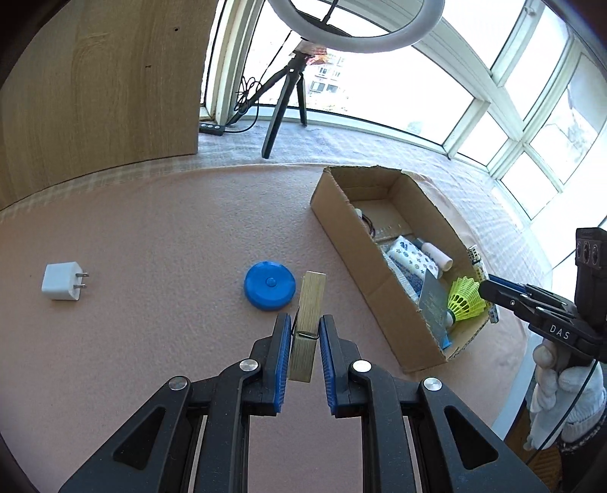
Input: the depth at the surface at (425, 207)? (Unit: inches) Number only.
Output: 12.9
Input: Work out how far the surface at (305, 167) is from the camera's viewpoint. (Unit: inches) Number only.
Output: 14.6
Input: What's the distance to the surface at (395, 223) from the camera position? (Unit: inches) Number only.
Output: 13.7
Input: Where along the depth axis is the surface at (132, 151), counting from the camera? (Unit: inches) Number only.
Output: 10.0
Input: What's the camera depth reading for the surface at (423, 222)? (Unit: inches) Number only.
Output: 13.2
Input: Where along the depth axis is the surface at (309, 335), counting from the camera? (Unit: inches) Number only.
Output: 4.5
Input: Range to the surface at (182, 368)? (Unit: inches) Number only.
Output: 6.4
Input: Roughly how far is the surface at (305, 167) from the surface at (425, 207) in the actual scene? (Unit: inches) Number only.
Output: 8.1
